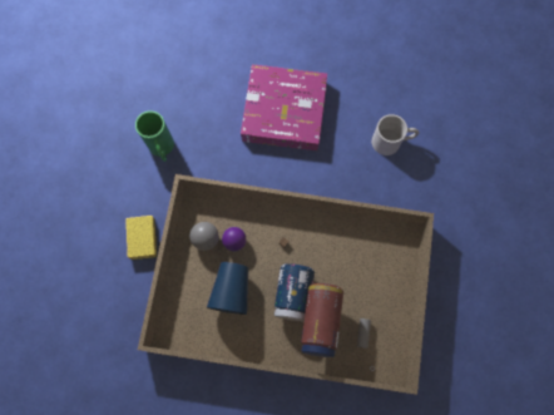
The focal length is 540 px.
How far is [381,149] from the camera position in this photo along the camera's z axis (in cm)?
130.9

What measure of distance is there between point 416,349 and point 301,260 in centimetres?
32.8

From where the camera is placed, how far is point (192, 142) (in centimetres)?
135.0

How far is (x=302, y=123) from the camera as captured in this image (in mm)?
1311

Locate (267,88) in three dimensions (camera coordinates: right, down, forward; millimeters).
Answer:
(-23, -294, 1338)

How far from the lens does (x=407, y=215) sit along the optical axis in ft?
4.017

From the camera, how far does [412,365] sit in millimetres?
1141

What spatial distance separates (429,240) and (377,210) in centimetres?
13.4

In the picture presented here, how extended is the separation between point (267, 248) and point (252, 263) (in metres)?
0.050

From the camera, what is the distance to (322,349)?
1088 millimetres

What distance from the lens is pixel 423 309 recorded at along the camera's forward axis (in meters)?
1.153

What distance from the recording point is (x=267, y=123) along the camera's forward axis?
1312 millimetres

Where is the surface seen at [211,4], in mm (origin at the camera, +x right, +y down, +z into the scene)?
(-175, -542, 1460)

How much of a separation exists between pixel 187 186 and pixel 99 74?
0.395 m

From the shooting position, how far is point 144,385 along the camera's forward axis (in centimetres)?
119.0

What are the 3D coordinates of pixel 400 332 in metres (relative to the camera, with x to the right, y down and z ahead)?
(0.283, 0.287, 1.209)

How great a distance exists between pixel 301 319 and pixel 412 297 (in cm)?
27.6
